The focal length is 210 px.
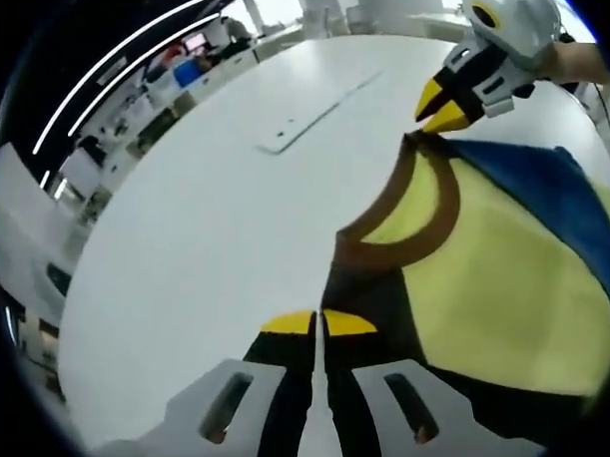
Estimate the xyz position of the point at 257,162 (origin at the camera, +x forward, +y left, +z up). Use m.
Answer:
(0.252, 0.061, 0.082)

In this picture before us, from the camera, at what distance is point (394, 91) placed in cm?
24.9

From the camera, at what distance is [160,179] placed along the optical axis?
36.0 centimetres

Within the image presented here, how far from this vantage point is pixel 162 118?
204.0cm

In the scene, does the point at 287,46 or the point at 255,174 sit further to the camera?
the point at 287,46

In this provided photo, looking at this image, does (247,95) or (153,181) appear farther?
(247,95)

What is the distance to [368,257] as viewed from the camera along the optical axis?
0.142 m

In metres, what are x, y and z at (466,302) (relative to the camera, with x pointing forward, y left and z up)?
(0.100, -0.102, -0.049)

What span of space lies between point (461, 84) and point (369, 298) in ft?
0.662

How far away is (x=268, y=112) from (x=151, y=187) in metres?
0.292

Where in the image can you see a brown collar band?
[428, 222]

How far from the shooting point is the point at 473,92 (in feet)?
0.357

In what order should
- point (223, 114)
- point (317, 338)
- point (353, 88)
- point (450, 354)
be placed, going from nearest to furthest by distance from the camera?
point (450, 354) < point (317, 338) < point (353, 88) < point (223, 114)

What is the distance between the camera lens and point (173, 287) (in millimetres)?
195

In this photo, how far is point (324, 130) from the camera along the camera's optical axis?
241 mm

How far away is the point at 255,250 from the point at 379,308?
0.113 m

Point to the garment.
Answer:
(507, 286)

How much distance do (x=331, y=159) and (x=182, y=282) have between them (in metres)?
0.206

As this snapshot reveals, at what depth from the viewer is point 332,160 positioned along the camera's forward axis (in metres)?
0.208

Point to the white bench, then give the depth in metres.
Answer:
(188, 236), 0.226 metres
